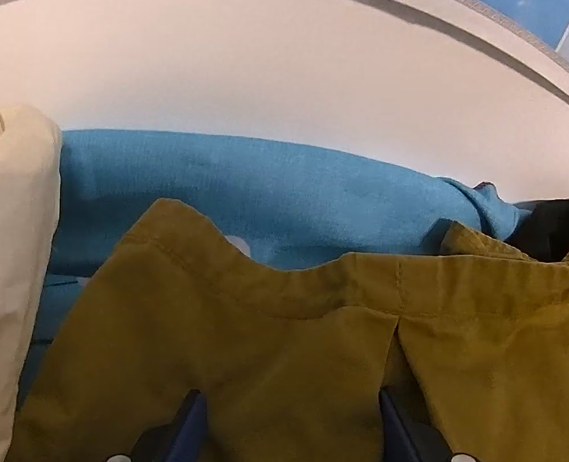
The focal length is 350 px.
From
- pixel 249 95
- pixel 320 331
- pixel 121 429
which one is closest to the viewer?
pixel 121 429

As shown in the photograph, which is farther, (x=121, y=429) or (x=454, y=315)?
(x=454, y=315)

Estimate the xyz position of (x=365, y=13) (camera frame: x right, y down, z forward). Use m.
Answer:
(0.037, -0.106, 0.141)

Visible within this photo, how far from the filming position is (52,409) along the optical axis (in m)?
0.094

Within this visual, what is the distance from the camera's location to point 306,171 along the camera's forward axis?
19.6 cm

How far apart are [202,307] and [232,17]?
0.442 feet

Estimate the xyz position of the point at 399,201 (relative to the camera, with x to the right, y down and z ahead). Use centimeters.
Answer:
(7.0, -2.0, 20.8)

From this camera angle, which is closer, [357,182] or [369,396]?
[369,396]

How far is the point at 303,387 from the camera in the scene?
0.378 ft

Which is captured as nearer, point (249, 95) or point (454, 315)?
point (454, 315)

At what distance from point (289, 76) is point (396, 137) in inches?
2.87

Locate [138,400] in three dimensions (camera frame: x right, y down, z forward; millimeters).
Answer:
(-54, 59, 108)

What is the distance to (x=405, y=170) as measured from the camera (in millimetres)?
208

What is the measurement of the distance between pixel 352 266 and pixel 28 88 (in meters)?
0.208

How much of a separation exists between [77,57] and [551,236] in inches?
12.48

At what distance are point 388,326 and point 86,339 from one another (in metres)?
0.120

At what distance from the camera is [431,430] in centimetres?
8.3

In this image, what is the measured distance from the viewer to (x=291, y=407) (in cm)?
11.0

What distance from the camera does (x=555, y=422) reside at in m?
0.103

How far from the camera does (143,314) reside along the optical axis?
127mm

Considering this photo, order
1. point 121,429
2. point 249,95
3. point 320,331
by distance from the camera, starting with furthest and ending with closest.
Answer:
point 249,95
point 320,331
point 121,429

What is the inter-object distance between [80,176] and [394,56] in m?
0.174

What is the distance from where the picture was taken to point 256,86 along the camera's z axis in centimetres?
17.6
